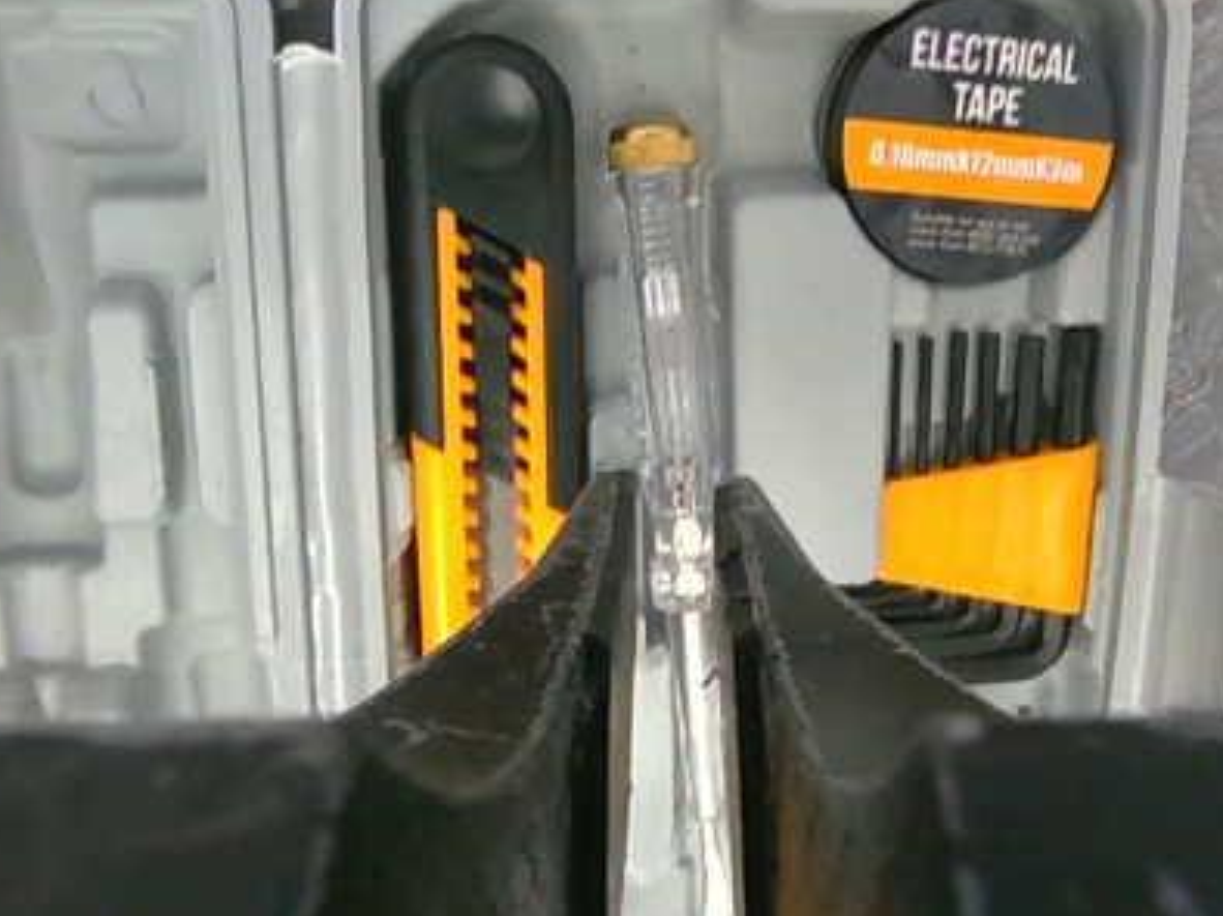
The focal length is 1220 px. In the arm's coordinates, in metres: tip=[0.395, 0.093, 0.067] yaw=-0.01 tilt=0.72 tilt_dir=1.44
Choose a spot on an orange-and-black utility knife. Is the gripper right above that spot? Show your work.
Orange-and-black utility knife: pixel (479, 110)
Spot straight below the gripper: (644, 429)
Gap right in the image ≈ -0.023 m
Gap up in the image ≈ 0.048 m
Image right, in the arm's axes = (cos(yaw), sin(yaw)) = (cos(-0.01), sin(-0.01)) = (1.000, -0.010)
Image up, in the arm's axes = (-sin(yaw), cos(yaw)) = (0.010, 1.000)
Move = gap right × image right + gap up × image up = -0.023 × (1.000, -0.010) + 0.048 × (0.010, 1.000) = (-0.023, 0.048) m
Goal = tip + move = (0.395, 0.093) + (-0.023, 0.048) = (0.372, 0.141) m
Distance to move = √((-0.023)² + 0.048²) = 0.053 m
Lined up (within 0.02 m)? 0.053 ≥ 0.02, so no
